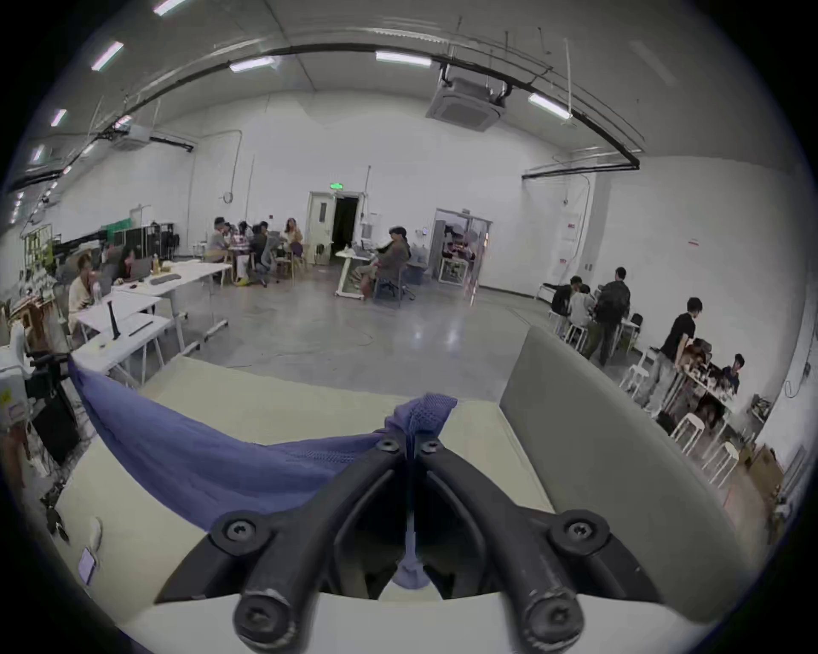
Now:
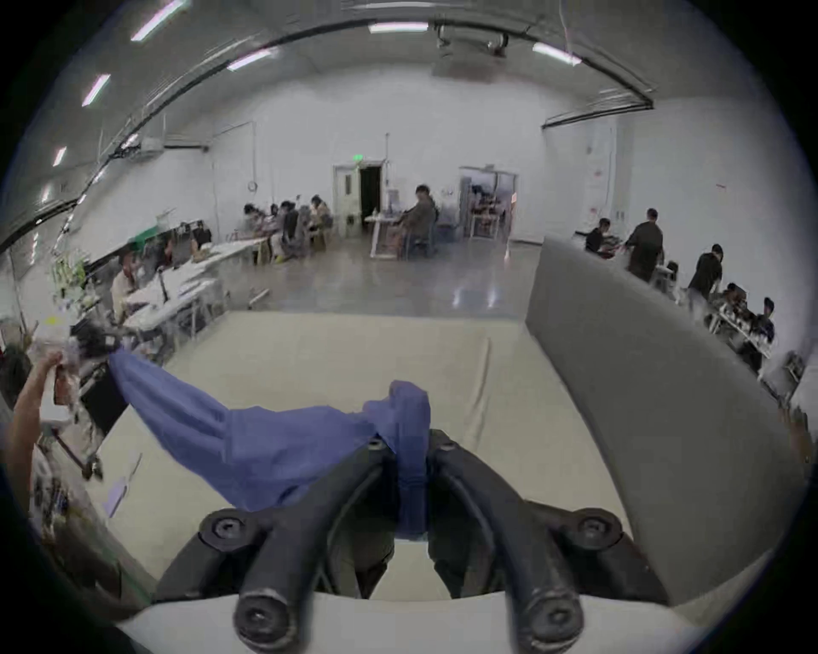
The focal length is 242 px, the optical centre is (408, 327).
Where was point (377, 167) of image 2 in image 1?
[354, 199]
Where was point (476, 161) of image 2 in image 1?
[453, 205]
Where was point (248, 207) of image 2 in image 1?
[219, 220]
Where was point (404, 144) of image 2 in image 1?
[385, 178]
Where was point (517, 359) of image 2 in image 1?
[492, 451]
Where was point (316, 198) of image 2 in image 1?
[291, 220]
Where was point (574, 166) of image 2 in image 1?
[549, 217]
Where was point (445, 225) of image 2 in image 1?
[415, 266]
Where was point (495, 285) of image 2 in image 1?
[461, 335]
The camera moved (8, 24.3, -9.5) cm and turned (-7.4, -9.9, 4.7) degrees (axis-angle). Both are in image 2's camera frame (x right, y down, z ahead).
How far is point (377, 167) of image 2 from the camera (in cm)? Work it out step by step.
In image 1: (354, 199)
Lens distortion: too large to triangulate
Estimated depth ≈ 569.4 cm
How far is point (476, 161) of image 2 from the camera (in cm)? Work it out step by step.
In image 1: (453, 205)
Lens distortion: too large to triangulate
Estimated depth ≈ 541.9 cm
